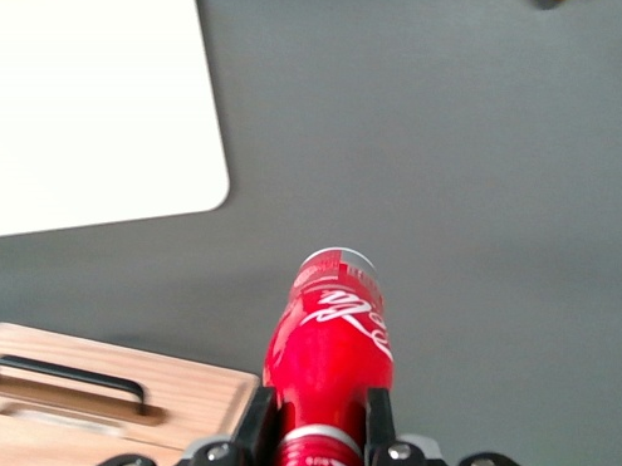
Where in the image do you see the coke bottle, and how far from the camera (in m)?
(x=331, y=342), 0.16 metres

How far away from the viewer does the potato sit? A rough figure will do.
potato not found

